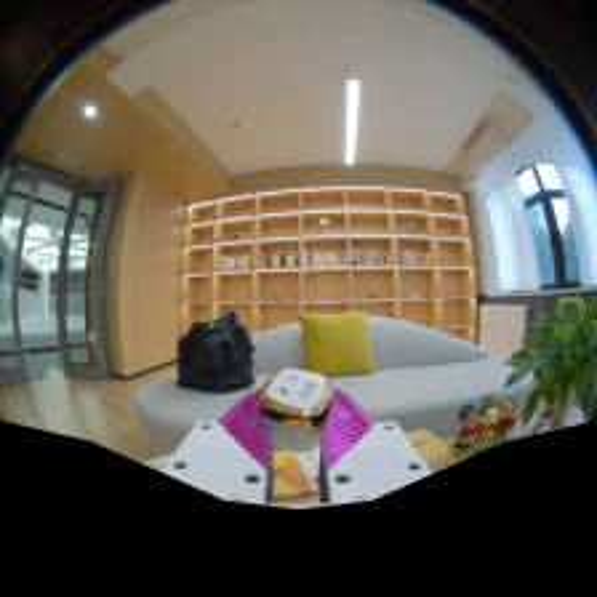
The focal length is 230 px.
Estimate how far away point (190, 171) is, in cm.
203.0
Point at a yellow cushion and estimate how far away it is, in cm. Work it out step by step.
Location: (334, 345)
Edge pixels: (305, 343), (369, 343)
Span in the image = 369 - 305 = 64 px
True span ~ 36.2 cm
Depth = focal length * true span / span in the image = 230 * 36.2 / 64 = 130.1 cm
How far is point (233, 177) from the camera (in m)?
2.69
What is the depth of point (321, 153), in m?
2.30
